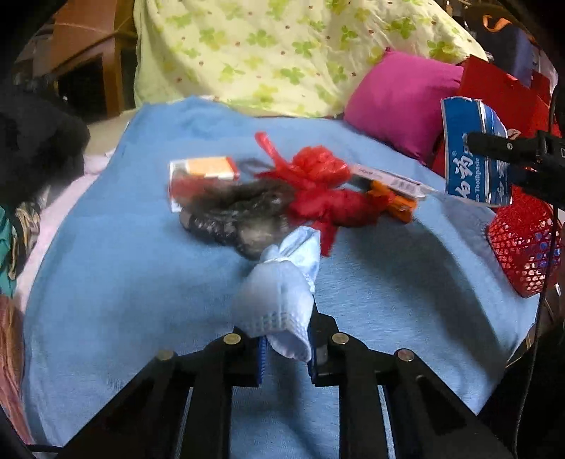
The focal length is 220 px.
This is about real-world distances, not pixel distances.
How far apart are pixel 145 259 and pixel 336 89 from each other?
0.94 metres

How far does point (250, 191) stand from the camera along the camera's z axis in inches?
7.50

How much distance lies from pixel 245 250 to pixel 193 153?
292 mm

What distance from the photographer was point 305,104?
2.317 feet

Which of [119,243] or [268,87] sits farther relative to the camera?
[268,87]

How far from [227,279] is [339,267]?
100mm

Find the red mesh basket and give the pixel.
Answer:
(523, 244)

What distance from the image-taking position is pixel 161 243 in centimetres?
20.2

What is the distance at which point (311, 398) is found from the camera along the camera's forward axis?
113 mm

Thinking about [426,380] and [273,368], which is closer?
[426,380]

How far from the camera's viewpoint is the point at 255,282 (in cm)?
9.5

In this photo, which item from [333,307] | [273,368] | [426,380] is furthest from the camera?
[333,307]

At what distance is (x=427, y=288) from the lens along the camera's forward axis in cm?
17.6

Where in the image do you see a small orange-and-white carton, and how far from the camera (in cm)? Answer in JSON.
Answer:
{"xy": [201, 177], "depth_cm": 21.8}

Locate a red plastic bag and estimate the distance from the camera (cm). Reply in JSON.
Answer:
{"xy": [318, 191], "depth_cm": 21.4}

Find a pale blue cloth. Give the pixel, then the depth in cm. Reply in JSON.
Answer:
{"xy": [279, 282], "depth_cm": 9.3}

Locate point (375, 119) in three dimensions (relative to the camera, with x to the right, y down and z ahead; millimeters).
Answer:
(258, -336, 488)

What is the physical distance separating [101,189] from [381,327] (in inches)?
17.66

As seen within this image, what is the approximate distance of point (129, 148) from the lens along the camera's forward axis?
0.38m

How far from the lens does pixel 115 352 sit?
0.12 meters

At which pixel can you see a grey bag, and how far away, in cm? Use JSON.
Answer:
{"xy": [240, 215], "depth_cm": 17.8}

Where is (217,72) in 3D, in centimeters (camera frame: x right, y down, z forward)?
(-23.5, -61.5, 58.5)

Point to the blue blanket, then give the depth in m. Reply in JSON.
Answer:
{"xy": [124, 265], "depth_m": 0.177}
